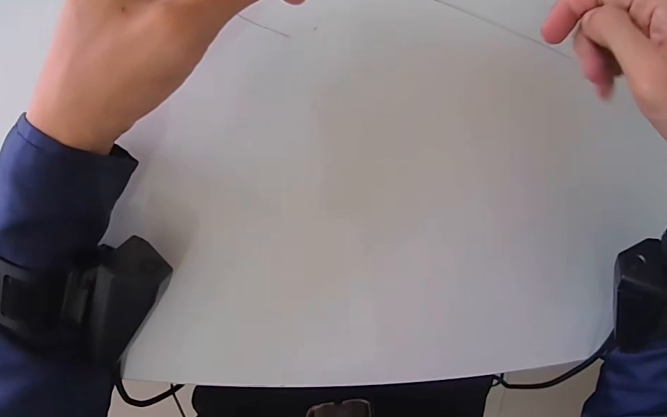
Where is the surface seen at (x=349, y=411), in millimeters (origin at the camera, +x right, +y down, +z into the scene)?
(20, 191, 383)

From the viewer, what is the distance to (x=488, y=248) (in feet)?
0.788

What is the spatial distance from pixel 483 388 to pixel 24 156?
0.483 m

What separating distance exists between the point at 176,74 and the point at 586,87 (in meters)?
0.217

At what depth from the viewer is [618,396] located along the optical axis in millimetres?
241

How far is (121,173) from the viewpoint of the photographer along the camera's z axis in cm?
18.8

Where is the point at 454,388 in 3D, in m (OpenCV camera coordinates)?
(0.138, 0.194, 0.440)

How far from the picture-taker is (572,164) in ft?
0.753

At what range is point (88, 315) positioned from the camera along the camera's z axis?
0.183 metres

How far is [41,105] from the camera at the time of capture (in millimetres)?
135

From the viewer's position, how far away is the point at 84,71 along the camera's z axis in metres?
0.128

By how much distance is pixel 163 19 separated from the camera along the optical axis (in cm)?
12.3

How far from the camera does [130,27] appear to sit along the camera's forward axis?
0.124 metres

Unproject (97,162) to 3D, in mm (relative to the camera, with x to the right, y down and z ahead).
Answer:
(-99, -21, 165)
